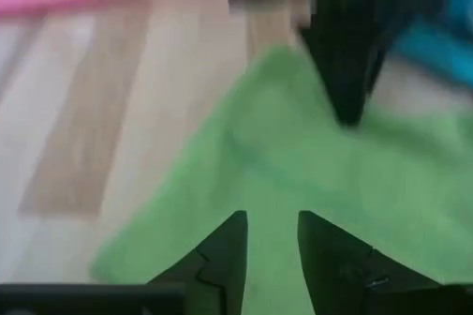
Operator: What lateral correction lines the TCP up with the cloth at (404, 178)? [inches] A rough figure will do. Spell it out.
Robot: Right by four inches.
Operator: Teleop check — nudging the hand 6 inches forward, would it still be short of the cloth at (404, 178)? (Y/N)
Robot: N.
